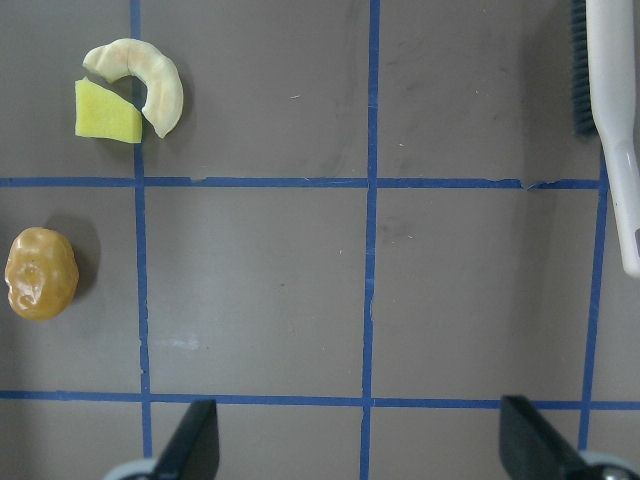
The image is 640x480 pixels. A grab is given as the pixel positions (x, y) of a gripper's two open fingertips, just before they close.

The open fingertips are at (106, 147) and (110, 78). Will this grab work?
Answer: Yes

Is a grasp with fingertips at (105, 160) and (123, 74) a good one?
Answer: Yes

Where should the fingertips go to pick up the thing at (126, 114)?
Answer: [[104, 151], [122, 84]]

